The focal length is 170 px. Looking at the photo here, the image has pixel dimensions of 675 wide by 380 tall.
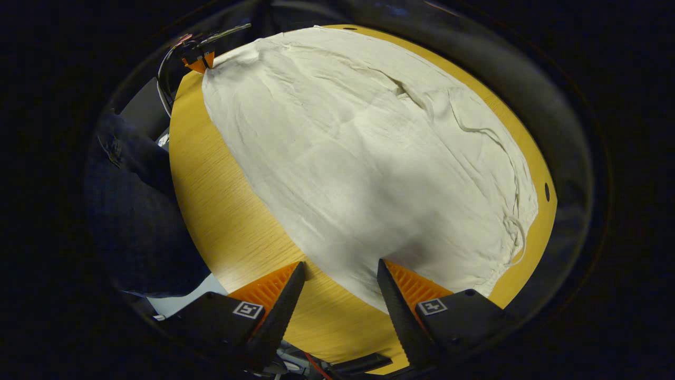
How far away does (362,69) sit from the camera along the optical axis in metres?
0.179

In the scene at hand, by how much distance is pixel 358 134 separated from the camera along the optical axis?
0.156 m

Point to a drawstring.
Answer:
(514, 233)

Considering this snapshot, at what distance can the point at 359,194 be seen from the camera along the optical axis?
5.83 inches

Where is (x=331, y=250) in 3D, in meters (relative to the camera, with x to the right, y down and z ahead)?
(-0.004, 0.056, 0.143)

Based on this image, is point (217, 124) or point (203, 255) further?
point (217, 124)

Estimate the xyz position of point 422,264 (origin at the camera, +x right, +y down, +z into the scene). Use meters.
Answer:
(0.081, 0.074, 0.134)

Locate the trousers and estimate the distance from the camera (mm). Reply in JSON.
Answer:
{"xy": [364, 158], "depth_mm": 152}

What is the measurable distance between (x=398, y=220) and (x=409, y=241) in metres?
0.025

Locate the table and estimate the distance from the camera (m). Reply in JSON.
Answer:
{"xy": [232, 222], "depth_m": 0.144}

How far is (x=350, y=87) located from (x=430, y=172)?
0.146m

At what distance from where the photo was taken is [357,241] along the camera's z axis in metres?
0.142

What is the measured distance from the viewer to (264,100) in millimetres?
163

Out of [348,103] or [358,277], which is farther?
[348,103]

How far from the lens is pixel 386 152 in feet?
0.500

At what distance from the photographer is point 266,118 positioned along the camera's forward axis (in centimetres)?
15.9

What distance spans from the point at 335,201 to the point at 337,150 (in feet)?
0.177

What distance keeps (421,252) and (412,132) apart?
138 mm

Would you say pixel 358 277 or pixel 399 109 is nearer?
pixel 358 277

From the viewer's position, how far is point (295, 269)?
125mm
